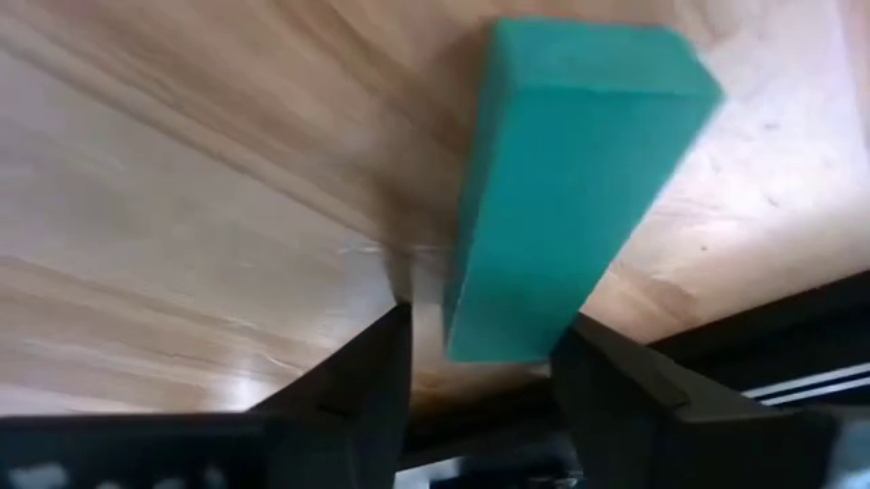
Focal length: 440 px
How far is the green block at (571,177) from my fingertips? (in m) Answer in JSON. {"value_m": 0.059}
